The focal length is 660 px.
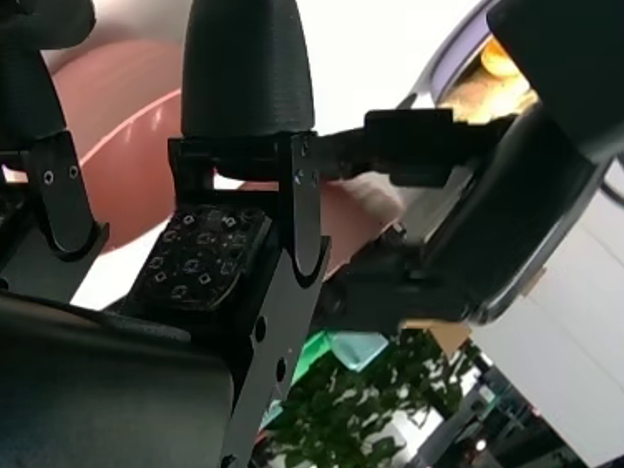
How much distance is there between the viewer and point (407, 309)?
296 mm

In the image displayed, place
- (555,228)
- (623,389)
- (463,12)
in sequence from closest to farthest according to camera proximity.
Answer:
1. (555,228)
2. (463,12)
3. (623,389)

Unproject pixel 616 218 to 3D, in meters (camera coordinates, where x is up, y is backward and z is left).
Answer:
(0.049, -2.018, -0.898)

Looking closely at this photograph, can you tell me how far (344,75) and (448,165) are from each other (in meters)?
0.331

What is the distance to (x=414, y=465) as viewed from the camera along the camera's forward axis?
4368 millimetres

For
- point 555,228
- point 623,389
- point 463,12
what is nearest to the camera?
point 555,228

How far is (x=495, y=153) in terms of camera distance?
277 mm

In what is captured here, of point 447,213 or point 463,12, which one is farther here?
point 463,12

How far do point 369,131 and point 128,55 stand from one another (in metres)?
0.116

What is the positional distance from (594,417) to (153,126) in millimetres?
2168

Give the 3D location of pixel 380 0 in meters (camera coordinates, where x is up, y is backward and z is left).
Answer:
(0.188, -0.526, -0.055)

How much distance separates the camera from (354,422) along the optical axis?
357.8 cm

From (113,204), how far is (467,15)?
0.488 meters

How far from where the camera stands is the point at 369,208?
31.0 centimetres

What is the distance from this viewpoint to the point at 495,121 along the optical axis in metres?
0.286

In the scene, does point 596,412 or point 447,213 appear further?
point 596,412

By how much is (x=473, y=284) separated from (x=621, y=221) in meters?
1.929

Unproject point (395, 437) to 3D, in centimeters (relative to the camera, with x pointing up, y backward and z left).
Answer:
(-123.9, -412.5, -50.3)

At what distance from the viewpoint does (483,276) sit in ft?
0.905

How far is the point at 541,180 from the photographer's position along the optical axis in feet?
0.873

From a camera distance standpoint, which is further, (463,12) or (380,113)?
(463,12)

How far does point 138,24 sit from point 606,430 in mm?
2235

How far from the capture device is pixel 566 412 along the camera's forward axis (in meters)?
2.241
